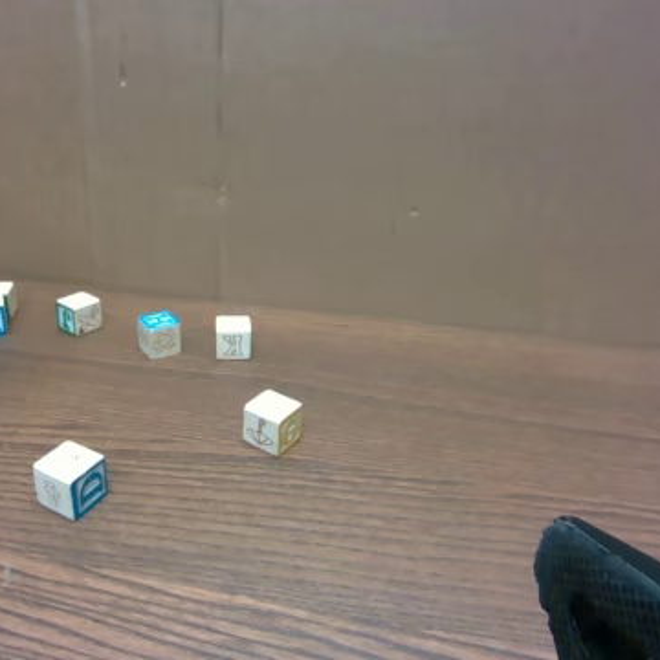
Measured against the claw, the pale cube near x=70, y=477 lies left.
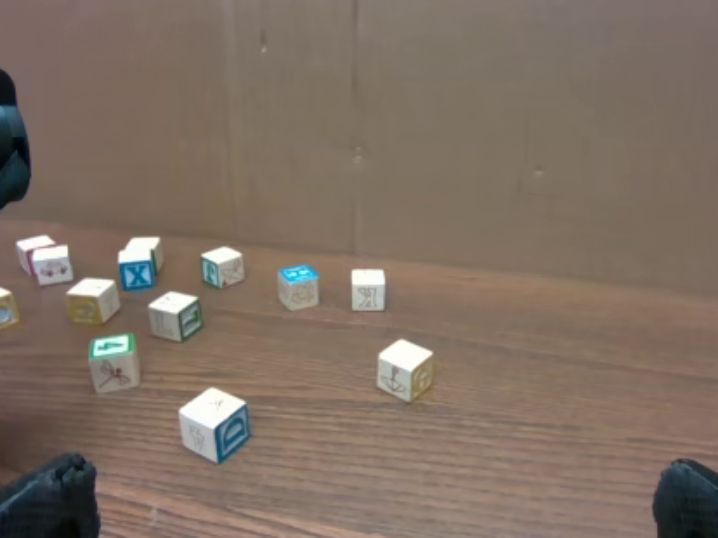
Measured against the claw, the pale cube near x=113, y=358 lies left.
